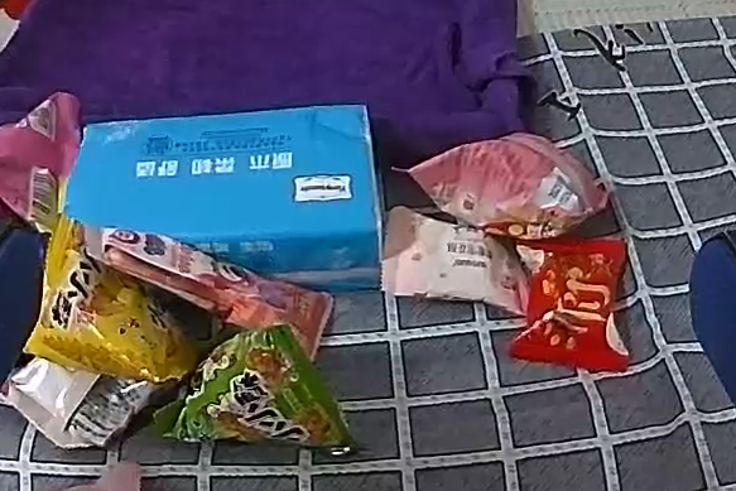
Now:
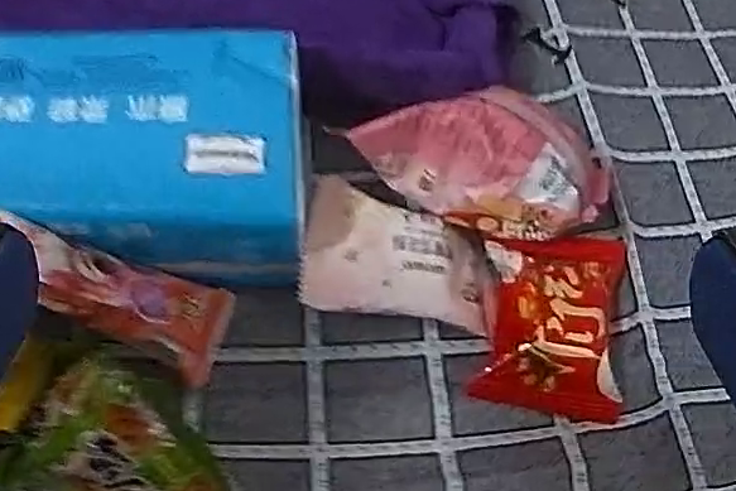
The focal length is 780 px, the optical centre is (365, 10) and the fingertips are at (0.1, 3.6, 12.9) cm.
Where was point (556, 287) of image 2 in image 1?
[570, 272]
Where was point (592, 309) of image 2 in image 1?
[599, 286]
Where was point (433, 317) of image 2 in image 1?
[480, 299]
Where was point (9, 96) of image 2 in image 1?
[159, 160]
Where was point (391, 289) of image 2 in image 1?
[447, 279]
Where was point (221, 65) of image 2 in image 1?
[314, 130]
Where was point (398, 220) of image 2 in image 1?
[449, 232]
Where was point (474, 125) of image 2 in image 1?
[498, 157]
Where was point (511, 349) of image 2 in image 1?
[539, 318]
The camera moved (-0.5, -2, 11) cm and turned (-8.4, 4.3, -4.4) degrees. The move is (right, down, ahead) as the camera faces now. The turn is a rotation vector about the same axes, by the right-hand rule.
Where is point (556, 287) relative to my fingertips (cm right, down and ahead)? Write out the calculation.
Same point in image 1: (570, 272)
Lens distortion: significant, but it mostly cancels in the depth
Corrected for the turn = (570, 272) rotated by (8.4, -4.3, 4.4) degrees = (487, 159)
Disparity in y = 159 − 287 = -128 px
Pixels from centre = 159 − 10 = 149 px
Depth = (focal length × move down − pixels from centre × move ahead) / disparity = (780 × (-2) − 149 × 11) / (-128) = (-1560 − 1639) / (-128) = -3199 / (-128) = 25.0 cm
Right of the camera ≈ 6.5 cm
Down from the camera ≈ 9.5 cm
From the fingertips = (right, down, depth) − fingertips = (6.5, 9.5, 25.0) − (0.1, 3.6, 12.9) = (6.4, 5.9, 12.1) cm
Would closing now pinch that exact spot? no
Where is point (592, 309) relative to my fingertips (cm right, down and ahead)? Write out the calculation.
Same point in image 1: (599, 286)
Lens distortion: significant, but it mostly cancels in the depth
Corrected for the turn = (599, 286) rotated by (8.4, -4.3, 4.4) degrees = (512, 173)
Disparity in y = 173 − 309 = -136 px
Pixels from centre = 173 − 10 = 163 px
Depth = (focal length × move down − pixels from centre × move ahead) / disparity = (780 × (-2) − 163 × 11) / (-136) = (-1560 − 1793) / (-136) = -3353 / (-136) = 24.7 cm
Right of the camera ≈ 7.8 cm
Down from the camera ≈ 10.3 cm
From the fingertips = (right, down, depth) − fingertips = (7.8, 10.3, 24.7) − (0.1, 3.6, 12.9) = (7.7, 6.7, 11.8) cm
Would closing now pinch that exact spot? no
